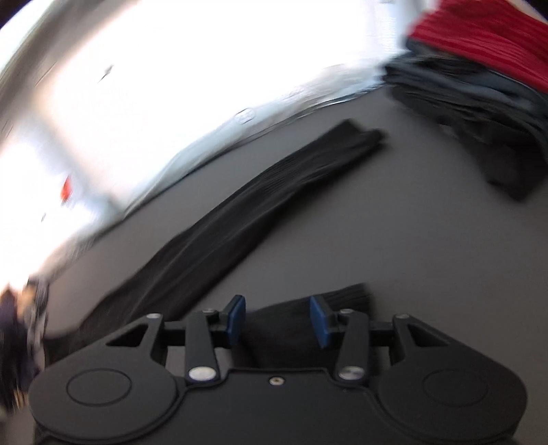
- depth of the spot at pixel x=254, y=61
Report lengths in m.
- 0.41 m
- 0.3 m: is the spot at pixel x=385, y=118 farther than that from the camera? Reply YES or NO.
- YES
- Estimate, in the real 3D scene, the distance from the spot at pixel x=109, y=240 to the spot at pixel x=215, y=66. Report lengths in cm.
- 44 cm
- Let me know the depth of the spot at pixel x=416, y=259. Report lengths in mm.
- 204 mm
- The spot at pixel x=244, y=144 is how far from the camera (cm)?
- 49 cm
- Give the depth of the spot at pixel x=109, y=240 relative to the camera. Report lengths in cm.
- 49 cm
